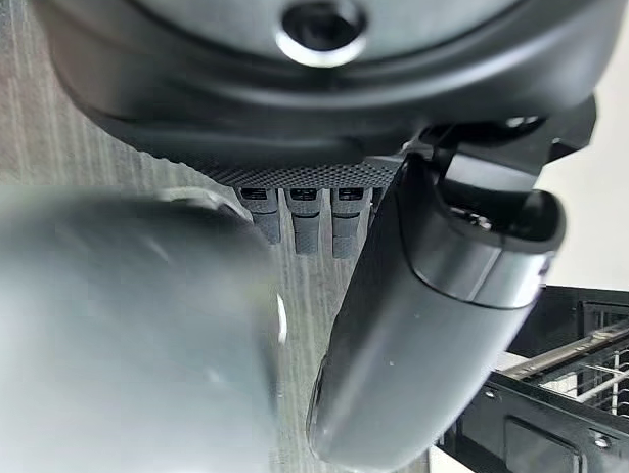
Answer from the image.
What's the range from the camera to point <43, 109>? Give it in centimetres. 54.5 centimetres from the camera.
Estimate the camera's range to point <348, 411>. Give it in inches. I'd say 3.3 inches.
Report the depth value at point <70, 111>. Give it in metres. Depth: 0.558 metres.
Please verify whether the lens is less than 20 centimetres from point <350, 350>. yes
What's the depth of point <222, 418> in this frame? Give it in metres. The depth is 0.094 metres.
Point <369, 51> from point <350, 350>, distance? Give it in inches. Approximately 2.5 inches.
